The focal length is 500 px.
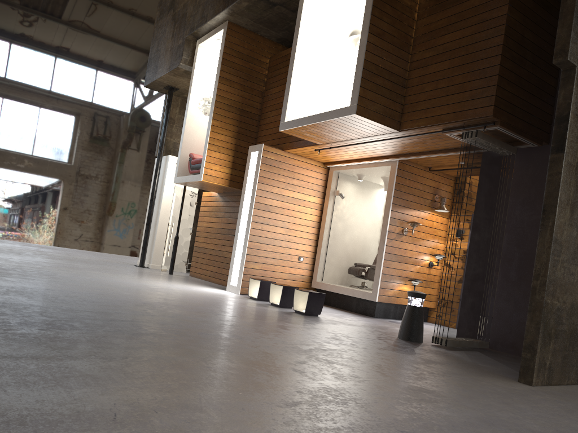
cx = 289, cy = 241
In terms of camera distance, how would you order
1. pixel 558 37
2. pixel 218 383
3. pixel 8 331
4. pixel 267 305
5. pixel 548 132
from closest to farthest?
pixel 218 383, pixel 8 331, pixel 558 37, pixel 548 132, pixel 267 305

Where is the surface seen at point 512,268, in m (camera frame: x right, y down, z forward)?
(3.29, 0.39, 7.37)

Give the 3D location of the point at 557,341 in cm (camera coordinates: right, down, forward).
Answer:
(273, 102, 509)

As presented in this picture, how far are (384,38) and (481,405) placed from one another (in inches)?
220

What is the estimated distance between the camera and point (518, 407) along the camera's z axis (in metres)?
3.89

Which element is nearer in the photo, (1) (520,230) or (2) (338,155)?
(1) (520,230)

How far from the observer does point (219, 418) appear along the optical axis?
257 cm

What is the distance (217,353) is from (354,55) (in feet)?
23.7

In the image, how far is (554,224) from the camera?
16.2ft

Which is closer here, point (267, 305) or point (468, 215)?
point (468, 215)

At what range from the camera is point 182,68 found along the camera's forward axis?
12.3m

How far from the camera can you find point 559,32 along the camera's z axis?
4.99 m

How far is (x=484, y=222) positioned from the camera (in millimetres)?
7019

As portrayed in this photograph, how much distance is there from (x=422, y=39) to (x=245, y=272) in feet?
17.4

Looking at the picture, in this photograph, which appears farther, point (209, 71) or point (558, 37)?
point (209, 71)

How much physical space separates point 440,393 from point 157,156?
1167 cm

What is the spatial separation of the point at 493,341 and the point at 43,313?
607cm

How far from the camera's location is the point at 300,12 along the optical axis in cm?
883

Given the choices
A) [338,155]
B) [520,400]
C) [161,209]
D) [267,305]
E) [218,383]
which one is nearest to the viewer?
[218,383]

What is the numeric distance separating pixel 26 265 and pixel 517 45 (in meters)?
8.70

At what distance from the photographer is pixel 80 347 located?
3625mm

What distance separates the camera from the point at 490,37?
6.59 metres

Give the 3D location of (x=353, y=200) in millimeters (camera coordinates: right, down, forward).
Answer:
(1449, -917, 11309)
